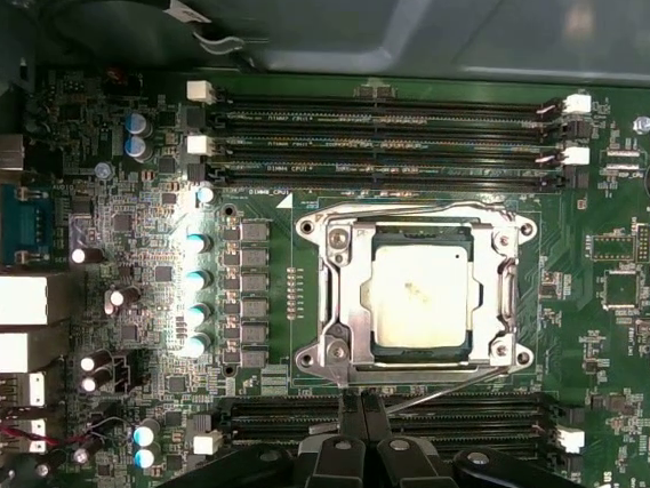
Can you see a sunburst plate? no
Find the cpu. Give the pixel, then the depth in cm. <422, 289>, 18.7 cm
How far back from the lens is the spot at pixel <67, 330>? about 18.7 cm
